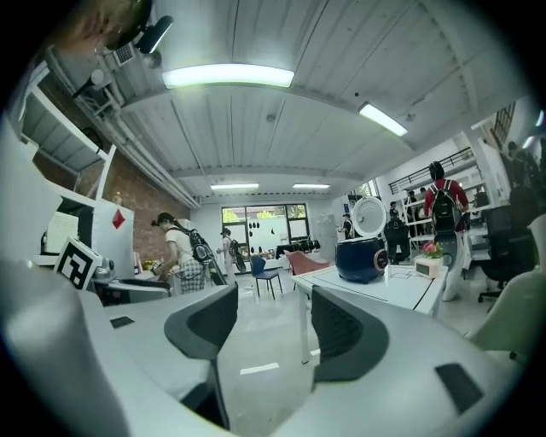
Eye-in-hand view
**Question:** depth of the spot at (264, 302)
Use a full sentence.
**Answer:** The photo places the spot at (264, 302) at a depth of 2.09 meters.

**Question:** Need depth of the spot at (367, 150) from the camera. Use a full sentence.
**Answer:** The spot at (367, 150) lies at roughly 2.34 meters from the camera.

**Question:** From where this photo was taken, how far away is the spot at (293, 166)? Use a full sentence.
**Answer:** Relative to the camera, the spot at (293, 166) sits at a depth of 3.05 meters.

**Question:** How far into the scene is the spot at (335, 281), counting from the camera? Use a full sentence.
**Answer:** The distance between the camera and the spot at (335, 281) comes out to 0.67 meters.

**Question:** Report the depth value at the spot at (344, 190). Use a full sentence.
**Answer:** The camera depth at the spot at (344, 190) is 4.32 meters.

